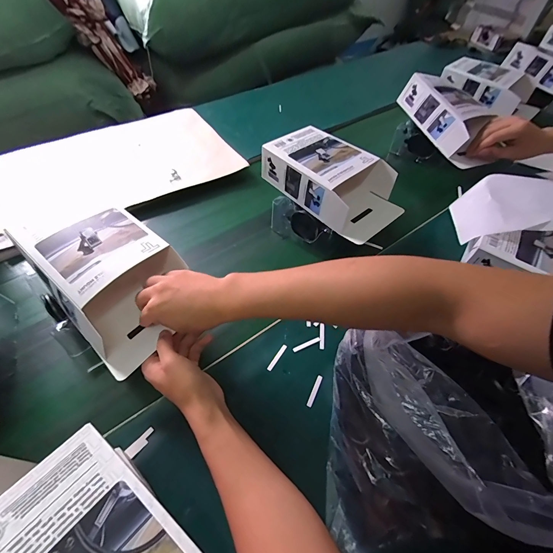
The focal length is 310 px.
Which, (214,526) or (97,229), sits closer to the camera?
(214,526)

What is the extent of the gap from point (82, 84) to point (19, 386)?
1.31 m

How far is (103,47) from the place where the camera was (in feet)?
4.03

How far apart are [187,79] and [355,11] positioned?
3.900 feet

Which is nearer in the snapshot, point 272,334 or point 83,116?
point 272,334

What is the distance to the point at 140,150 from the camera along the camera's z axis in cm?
76.6

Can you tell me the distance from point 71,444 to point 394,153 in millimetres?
882

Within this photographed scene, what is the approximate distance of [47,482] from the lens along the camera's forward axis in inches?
9.00

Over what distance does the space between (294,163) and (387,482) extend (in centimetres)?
48.0

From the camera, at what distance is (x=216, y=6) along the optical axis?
1.36 m

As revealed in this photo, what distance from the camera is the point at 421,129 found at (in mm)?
740

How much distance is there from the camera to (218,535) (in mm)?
332

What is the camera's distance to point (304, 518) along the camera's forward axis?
0.30m

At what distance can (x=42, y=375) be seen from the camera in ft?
1.42

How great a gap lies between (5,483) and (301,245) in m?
0.49

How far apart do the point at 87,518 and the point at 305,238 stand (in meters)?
0.49

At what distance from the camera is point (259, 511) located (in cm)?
29.7

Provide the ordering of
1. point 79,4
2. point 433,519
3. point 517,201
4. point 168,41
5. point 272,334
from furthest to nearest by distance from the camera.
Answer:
point 168,41 → point 79,4 → point 517,201 → point 272,334 → point 433,519

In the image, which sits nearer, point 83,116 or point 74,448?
point 74,448

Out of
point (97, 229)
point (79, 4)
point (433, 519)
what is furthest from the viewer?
point (79, 4)

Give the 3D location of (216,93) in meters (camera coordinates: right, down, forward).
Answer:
(-0.304, -0.922, 1.544)

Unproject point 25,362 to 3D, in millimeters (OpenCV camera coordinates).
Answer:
(-361, 125, 442)

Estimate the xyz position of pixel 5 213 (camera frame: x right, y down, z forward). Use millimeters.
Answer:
(-541, -126, 613)
